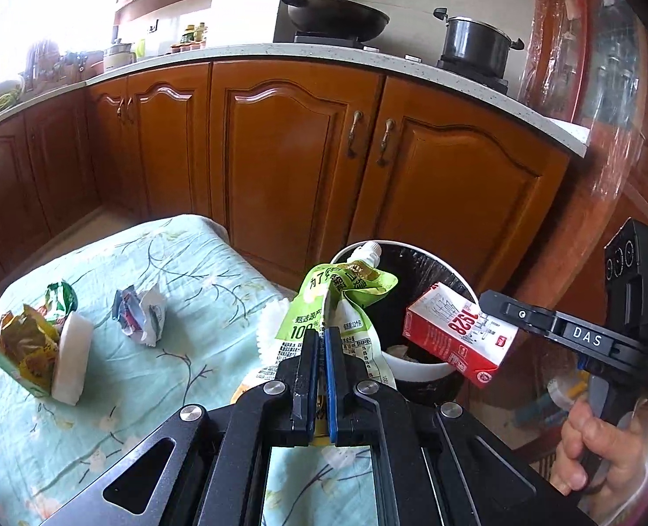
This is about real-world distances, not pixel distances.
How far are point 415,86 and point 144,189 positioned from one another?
1.01 meters

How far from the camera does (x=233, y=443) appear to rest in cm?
5.3

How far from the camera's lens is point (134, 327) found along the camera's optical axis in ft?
0.66

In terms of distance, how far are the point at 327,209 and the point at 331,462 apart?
22.67 inches

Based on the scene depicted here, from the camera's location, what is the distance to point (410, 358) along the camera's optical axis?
0.38 meters

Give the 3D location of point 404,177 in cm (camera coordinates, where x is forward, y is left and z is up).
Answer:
(55.7, -17.8, 18.9)

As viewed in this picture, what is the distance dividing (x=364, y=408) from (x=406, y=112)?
1.821ft

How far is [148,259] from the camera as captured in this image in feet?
1.00

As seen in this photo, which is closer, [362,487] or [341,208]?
[362,487]

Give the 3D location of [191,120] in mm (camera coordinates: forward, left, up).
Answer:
(644, 386, 421)

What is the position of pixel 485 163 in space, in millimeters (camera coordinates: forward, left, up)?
(467, -340, 209)

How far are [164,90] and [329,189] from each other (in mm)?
630

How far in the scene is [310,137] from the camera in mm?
574

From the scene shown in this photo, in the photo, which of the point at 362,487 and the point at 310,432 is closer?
the point at 310,432

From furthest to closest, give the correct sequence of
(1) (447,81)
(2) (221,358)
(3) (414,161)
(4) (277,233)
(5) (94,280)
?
(4) (277,233) → (3) (414,161) → (1) (447,81) → (5) (94,280) → (2) (221,358)

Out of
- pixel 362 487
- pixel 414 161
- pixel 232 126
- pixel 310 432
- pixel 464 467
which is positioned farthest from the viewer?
pixel 232 126

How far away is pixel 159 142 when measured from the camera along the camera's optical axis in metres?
0.73

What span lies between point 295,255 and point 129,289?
23.40 inches

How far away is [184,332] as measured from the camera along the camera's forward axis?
0.777 feet

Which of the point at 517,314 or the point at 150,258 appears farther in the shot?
the point at 150,258

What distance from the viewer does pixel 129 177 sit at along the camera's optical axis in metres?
0.89

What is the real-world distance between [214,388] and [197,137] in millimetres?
727

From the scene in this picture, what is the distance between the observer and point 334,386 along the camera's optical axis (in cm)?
8.0
